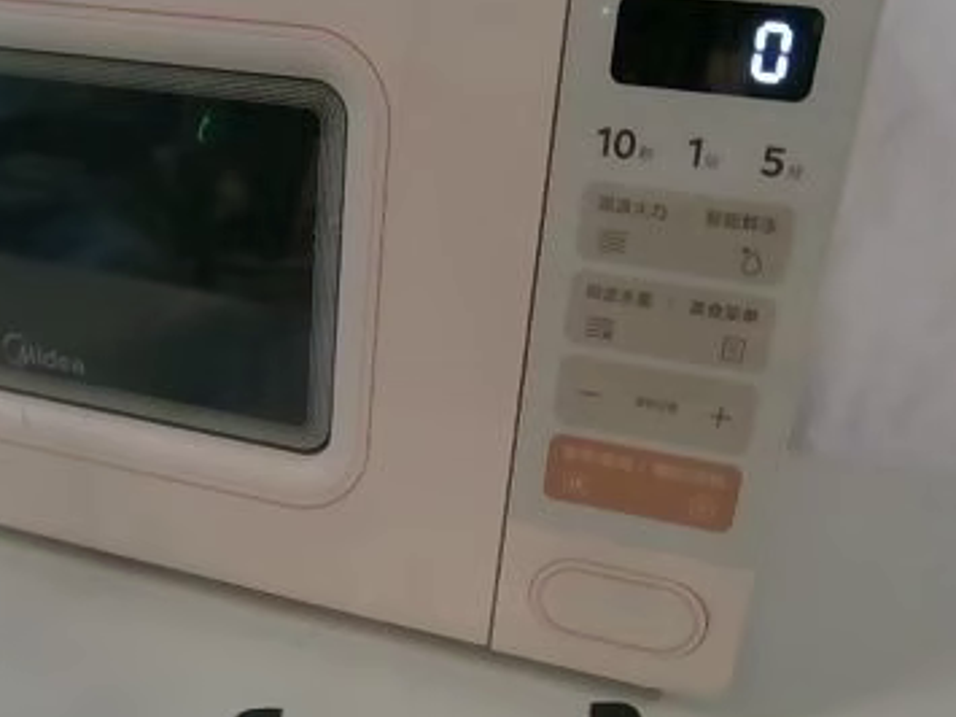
Question: What's the depth of the orange rectangular key in this frame?
Answer: 32.9 cm

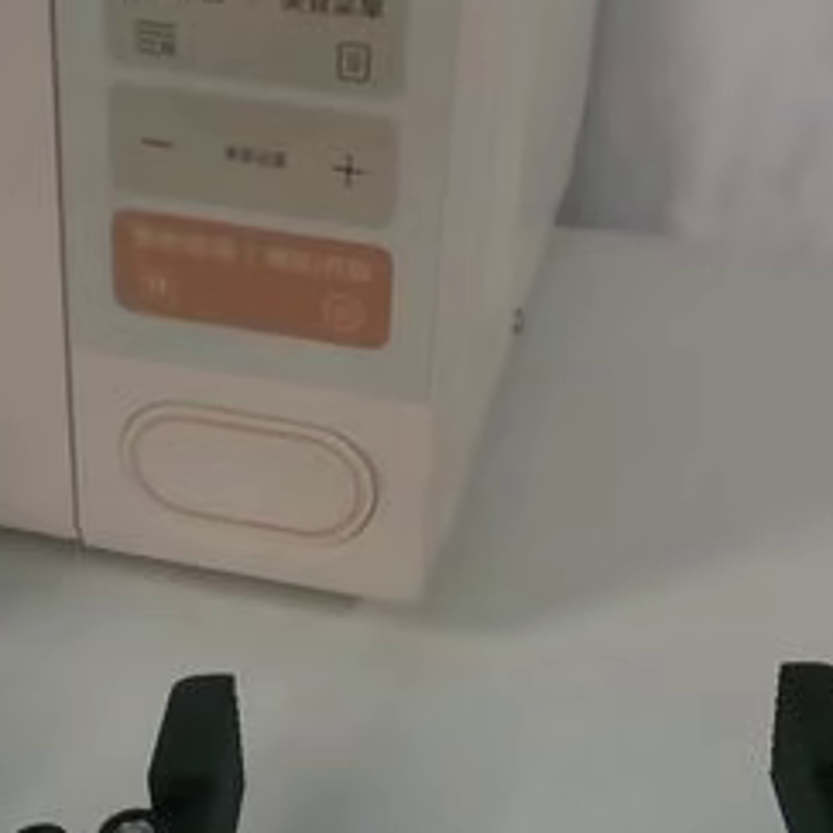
Question: What's the depth of the button in this frame?
Answer: 29.2 cm

